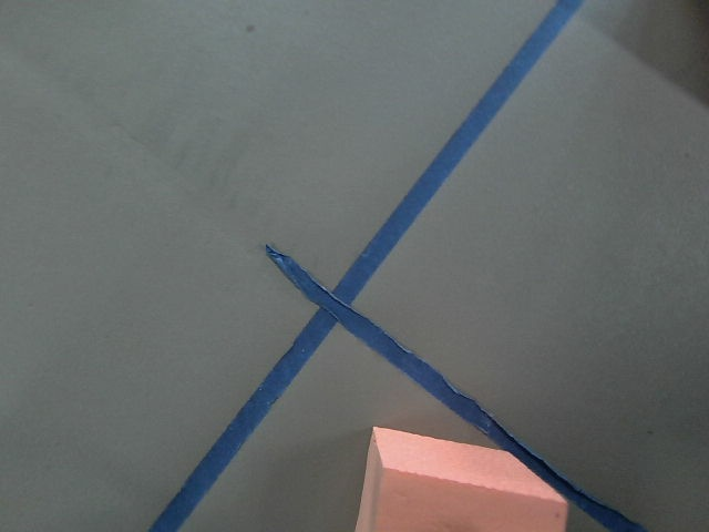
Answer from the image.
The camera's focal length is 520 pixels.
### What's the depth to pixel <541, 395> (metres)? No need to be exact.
The camera is 0.23 metres from pixel <541, 395>.

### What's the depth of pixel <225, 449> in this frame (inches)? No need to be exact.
Around 9 inches.

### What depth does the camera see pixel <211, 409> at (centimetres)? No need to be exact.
Approximately 22 centimetres.

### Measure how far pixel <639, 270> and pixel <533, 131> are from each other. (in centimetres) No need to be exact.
That's roughly 8 centimetres.

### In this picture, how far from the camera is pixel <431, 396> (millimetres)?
Roughly 225 millimetres from the viewpoint.

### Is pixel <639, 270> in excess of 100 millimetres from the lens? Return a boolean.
true

